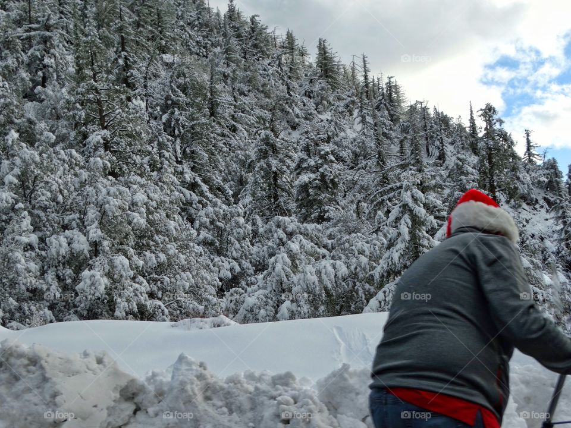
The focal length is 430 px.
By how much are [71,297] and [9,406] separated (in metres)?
12.4

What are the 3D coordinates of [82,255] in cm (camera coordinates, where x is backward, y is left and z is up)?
(-1466, 685, -141)

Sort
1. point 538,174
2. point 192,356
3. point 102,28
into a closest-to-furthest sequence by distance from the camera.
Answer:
point 192,356 < point 102,28 < point 538,174

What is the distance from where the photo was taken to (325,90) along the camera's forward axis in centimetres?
5425

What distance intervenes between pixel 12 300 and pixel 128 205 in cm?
479

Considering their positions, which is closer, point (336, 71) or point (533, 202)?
point (533, 202)

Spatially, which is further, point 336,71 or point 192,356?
point 336,71

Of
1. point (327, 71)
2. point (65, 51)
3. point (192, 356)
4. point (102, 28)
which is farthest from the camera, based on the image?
point (327, 71)

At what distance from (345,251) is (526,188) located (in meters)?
11.9

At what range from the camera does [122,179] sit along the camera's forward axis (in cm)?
1727

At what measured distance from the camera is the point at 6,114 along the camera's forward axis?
18.2 metres

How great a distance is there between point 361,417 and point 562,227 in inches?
976

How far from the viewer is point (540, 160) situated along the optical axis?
204ft

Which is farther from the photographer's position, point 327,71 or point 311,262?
point 327,71

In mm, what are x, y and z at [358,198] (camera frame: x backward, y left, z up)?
(-24891, -4169, 868)

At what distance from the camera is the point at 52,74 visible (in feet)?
97.5

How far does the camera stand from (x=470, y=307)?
5.61 feet

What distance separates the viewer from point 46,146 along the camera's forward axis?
1658 cm

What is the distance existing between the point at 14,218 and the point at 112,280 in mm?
4067

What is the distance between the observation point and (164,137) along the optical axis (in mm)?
25375

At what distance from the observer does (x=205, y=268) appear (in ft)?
60.3

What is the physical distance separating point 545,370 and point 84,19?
4726 cm

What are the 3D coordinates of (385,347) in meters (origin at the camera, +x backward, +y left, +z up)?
(-1.82, -0.42, -0.56)
